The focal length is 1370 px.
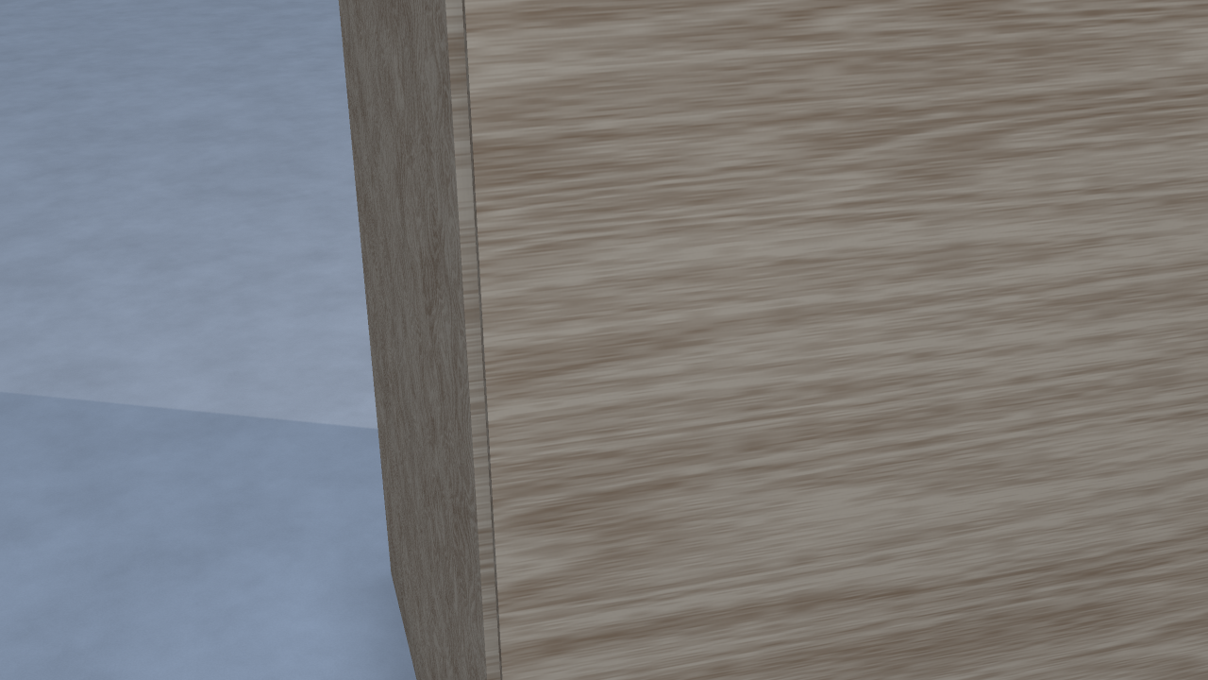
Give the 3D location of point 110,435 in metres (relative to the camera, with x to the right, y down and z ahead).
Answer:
(-0.305, 0.059, 0.850)

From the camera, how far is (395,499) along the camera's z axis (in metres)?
0.61

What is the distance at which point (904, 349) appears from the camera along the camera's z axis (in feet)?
1.20

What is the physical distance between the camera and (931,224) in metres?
0.35

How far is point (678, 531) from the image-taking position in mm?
370

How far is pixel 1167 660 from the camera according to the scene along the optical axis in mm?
439

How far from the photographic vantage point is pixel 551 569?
0.36 metres

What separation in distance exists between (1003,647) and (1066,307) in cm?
11.1

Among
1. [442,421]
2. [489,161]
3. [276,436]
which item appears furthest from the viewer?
[276,436]

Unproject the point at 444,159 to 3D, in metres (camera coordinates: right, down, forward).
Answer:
(-0.039, -0.044, 0.335)

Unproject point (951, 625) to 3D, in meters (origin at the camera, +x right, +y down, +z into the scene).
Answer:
(0.103, 0.085, 0.409)

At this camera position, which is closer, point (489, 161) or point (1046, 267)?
point (489, 161)

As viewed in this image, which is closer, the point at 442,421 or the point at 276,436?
the point at 442,421

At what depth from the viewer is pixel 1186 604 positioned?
432 millimetres

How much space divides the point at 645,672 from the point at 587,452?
0.07 metres

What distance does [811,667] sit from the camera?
0.40 metres

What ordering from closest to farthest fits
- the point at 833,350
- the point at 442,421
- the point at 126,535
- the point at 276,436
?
the point at 833,350
the point at 442,421
the point at 126,535
the point at 276,436

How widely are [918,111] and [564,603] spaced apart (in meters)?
0.16

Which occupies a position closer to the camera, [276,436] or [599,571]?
[599,571]

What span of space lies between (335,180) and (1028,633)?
1035 mm

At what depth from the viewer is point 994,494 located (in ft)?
1.29

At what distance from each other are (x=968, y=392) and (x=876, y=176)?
72mm

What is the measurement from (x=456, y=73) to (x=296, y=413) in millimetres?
597
